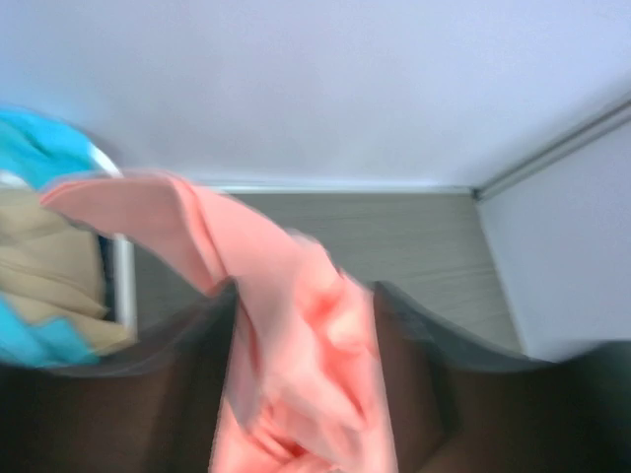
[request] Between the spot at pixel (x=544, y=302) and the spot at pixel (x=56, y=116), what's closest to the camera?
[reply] The spot at pixel (x=56, y=116).
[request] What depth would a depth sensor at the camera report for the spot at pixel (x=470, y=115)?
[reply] 50.2 centimetres.
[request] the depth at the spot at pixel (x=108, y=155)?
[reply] 42.1 centimetres.
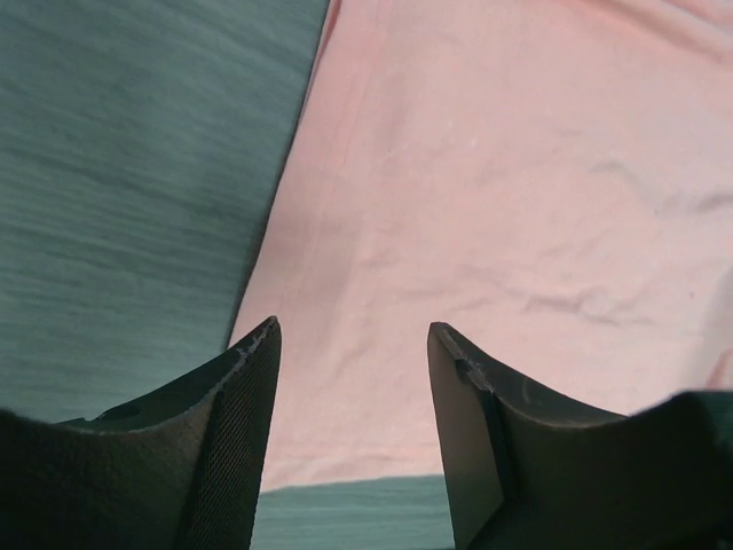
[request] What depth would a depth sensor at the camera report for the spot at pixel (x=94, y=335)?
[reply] 16.9 centimetres.
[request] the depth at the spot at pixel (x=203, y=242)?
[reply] 17.9 centimetres.
